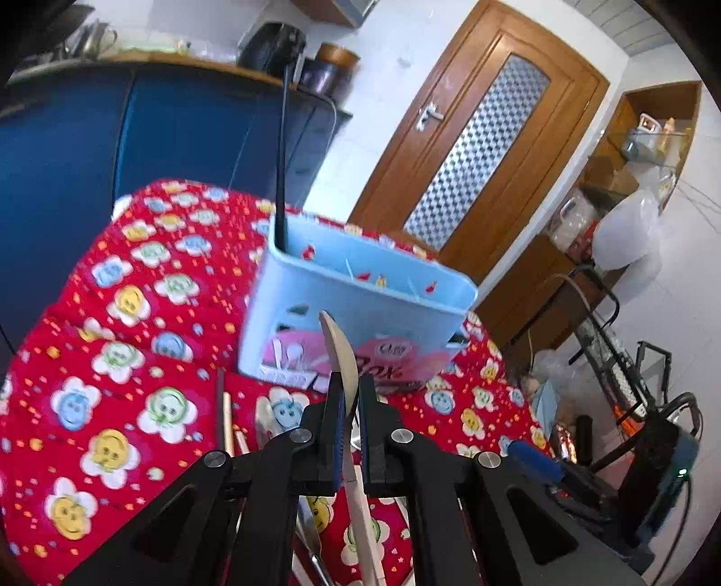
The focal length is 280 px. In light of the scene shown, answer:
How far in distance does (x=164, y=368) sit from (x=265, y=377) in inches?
3.13

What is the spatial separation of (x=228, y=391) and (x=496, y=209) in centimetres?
155.0

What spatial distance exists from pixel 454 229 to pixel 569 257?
0.691 m

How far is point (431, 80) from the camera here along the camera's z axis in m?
1.047

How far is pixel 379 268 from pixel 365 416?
0.157 m

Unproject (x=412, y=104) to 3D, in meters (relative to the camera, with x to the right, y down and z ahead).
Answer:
(0.307, -1.069, 1.150)

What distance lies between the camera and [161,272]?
0.719ft

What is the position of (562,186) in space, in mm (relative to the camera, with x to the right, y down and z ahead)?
(1136, -667, 1099)

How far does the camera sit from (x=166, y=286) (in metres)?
0.213

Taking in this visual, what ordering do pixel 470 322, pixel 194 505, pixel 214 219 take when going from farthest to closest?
pixel 470 322
pixel 214 219
pixel 194 505

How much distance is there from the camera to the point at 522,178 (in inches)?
46.43

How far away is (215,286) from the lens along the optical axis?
0.246 meters

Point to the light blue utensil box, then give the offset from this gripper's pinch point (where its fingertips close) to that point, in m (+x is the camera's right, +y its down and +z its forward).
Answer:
(361, 307), offset (0.004, -0.036, 0.039)

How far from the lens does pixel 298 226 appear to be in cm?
19.0

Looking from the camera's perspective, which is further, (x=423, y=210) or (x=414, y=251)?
(x=423, y=210)

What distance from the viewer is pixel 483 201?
1316 millimetres

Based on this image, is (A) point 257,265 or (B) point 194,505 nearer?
(B) point 194,505

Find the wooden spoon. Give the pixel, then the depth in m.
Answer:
[343,361], 0.115 m

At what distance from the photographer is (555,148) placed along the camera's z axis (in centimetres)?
101.7
